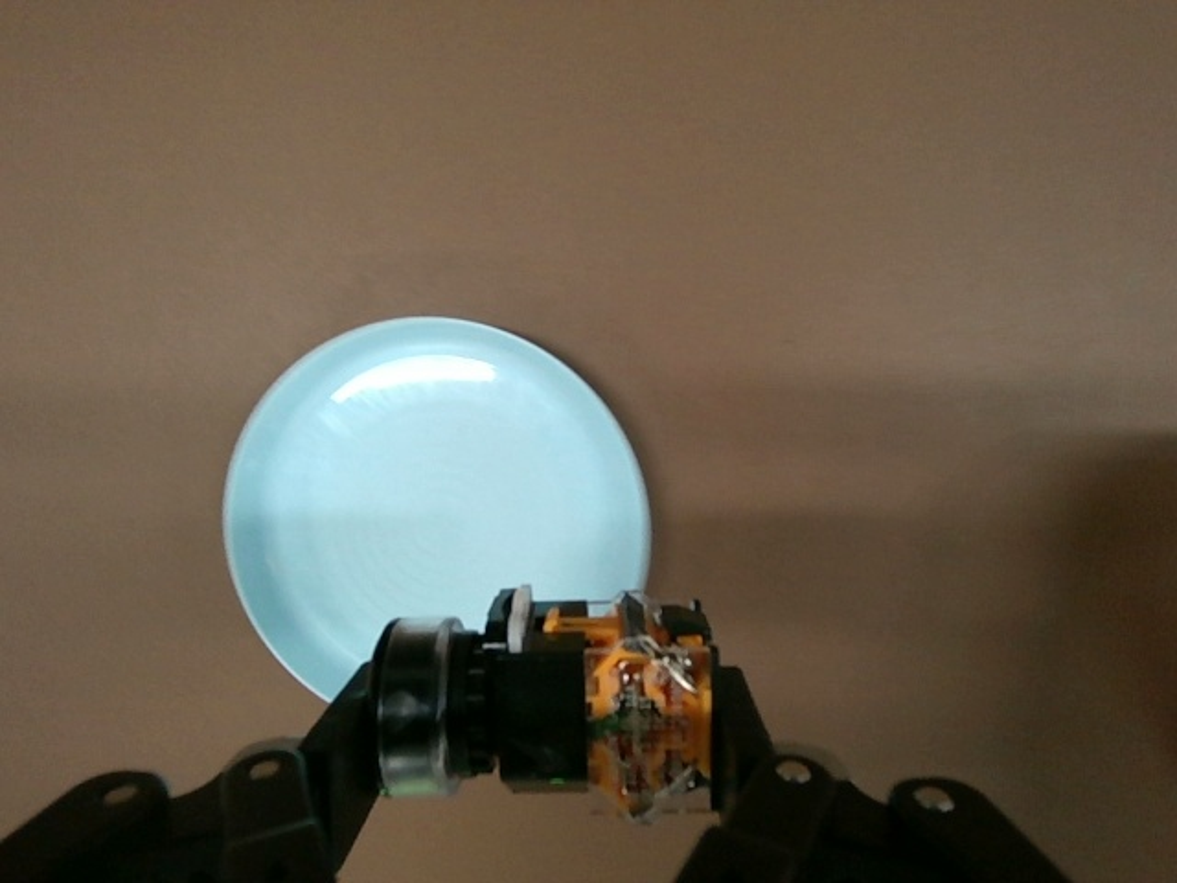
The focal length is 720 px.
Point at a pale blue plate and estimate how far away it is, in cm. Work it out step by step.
Pixel: (431, 468)
Edge pixels: (228, 553), (614, 419)
Span in the image = sqrt((614 - 228)**2 + (553 - 419)**2) = 409 px
Physical span ~ 18.0 cm
Depth = focal length * physical span / span in the image = 720 * 18.0 / 409 = 31.7 cm
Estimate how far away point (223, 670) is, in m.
0.337
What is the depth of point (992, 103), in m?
0.301
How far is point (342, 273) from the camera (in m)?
0.316
